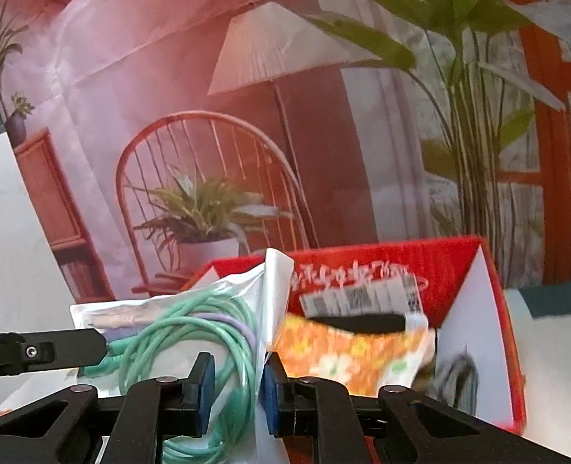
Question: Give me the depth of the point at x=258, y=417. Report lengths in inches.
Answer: 5.1

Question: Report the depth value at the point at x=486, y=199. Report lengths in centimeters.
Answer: 59.6

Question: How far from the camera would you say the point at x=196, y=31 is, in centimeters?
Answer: 63.7

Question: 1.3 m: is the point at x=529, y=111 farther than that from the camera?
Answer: No

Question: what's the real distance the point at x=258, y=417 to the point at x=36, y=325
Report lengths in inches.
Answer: 53.6

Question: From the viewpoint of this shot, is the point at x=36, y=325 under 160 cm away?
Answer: Yes

